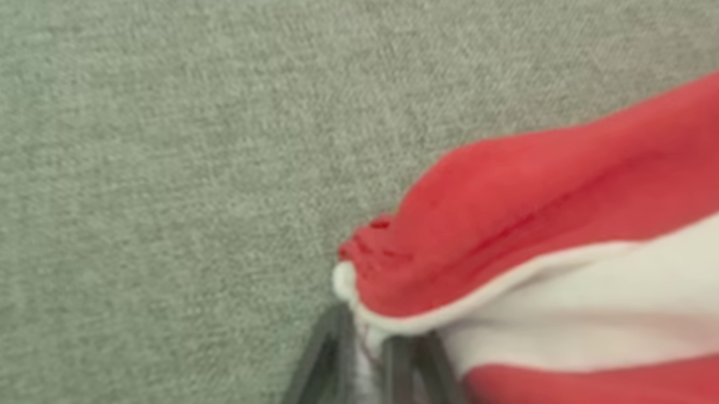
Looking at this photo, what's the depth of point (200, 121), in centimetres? 11.0 centimetres
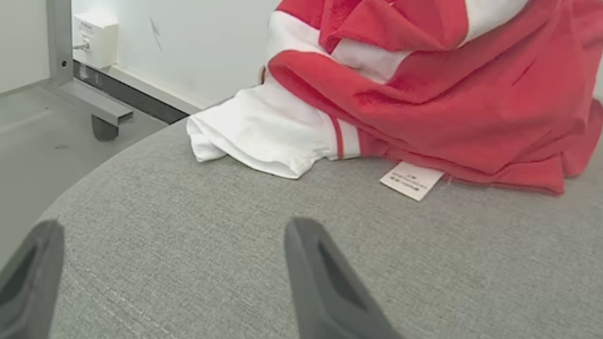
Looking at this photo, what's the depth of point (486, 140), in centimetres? 32.9 centimetres
